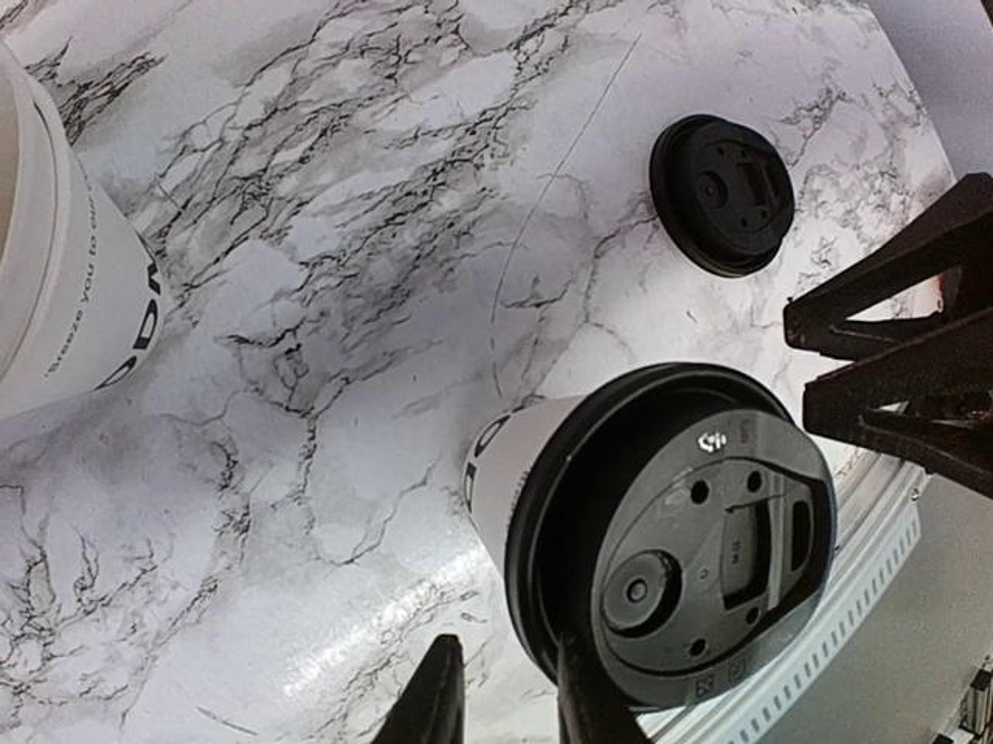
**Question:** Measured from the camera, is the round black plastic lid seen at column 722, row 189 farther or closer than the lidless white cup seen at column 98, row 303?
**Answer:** farther

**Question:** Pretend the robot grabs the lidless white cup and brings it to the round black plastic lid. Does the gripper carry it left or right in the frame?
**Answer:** right

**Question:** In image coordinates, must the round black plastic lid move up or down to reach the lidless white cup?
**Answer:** down

